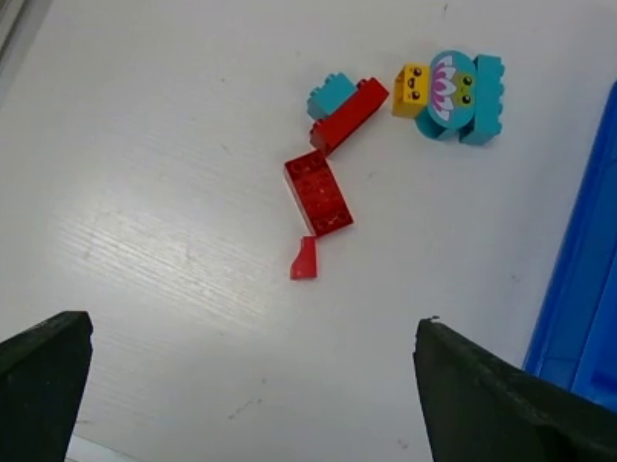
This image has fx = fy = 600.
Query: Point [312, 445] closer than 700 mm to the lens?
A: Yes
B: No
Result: A
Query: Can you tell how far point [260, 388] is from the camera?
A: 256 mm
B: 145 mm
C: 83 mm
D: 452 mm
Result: D
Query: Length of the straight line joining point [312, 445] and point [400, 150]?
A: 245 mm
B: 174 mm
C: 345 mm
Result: A
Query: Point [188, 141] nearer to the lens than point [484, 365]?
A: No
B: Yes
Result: A
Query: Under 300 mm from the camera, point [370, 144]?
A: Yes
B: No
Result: B
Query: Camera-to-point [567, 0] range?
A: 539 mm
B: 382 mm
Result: A
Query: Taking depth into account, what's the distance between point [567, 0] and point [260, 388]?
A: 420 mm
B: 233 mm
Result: A
